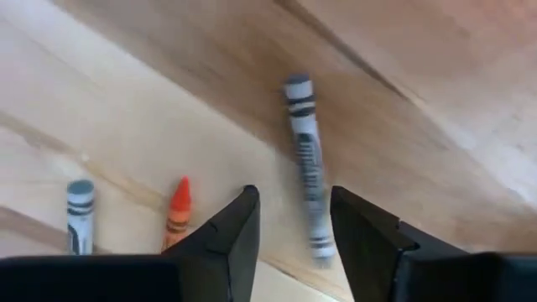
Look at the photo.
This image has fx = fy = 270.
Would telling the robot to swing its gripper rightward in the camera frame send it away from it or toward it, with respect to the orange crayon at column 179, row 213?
away from it

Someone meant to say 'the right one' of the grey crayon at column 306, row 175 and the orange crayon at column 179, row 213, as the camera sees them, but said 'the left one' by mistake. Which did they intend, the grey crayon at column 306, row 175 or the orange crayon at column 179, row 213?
the grey crayon

